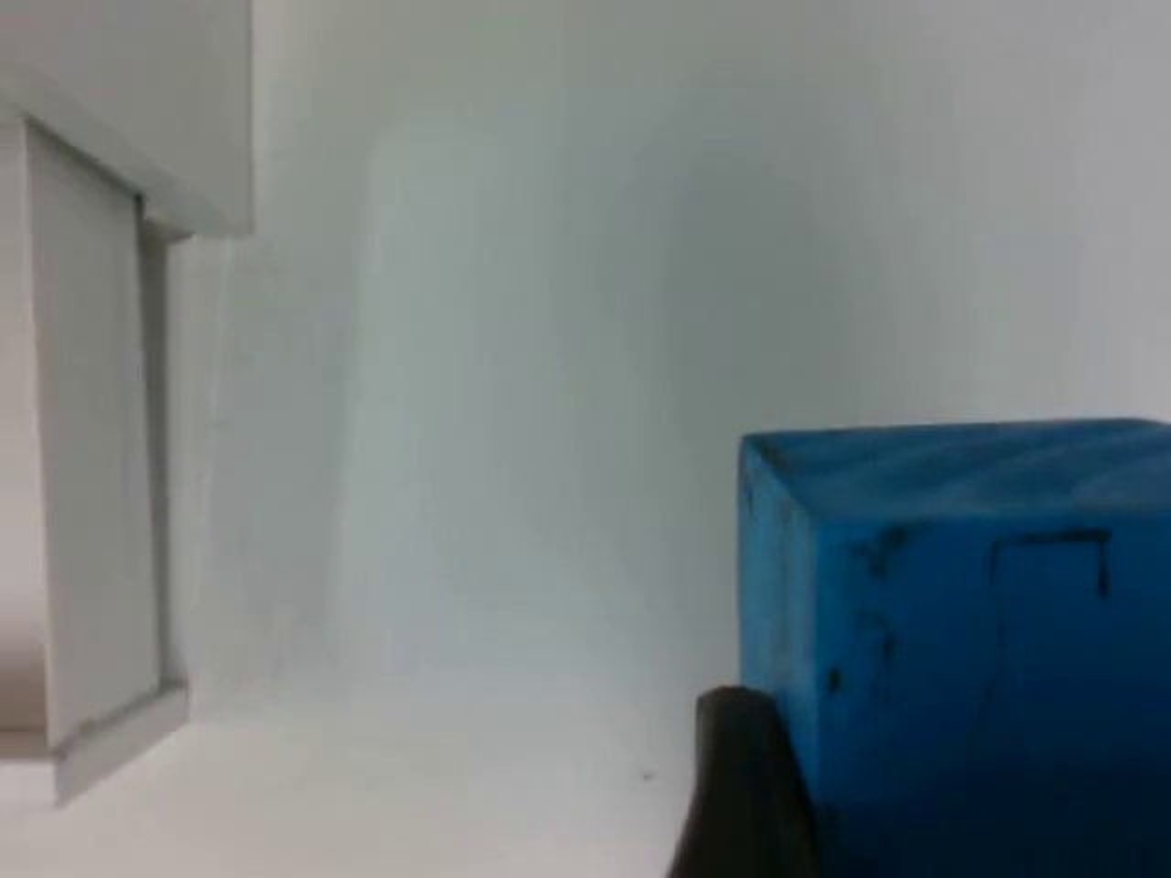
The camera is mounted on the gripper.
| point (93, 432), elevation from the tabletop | 5.1 centimetres |
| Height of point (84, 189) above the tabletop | 6.1 centimetres |
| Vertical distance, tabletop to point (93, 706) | 4.8 centimetres |
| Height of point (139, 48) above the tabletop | 7.4 centimetres |
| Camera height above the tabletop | 33.1 centimetres |
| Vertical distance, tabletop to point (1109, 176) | 0.0 centimetres |
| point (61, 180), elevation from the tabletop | 7.2 centimetres |
